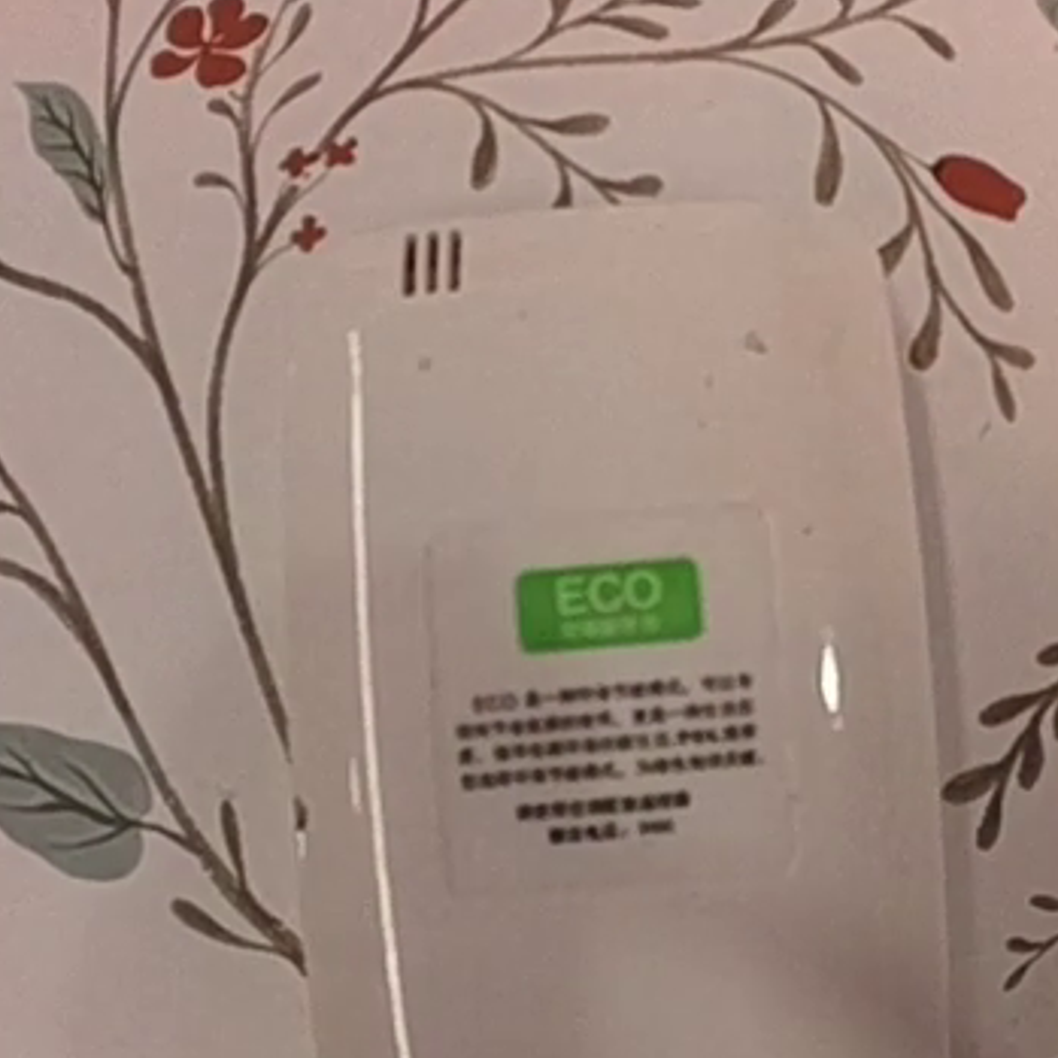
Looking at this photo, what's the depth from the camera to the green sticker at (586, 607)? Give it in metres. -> Approximately 0.086 metres
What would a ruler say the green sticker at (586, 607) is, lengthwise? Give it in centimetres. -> Approximately 1.5 centimetres
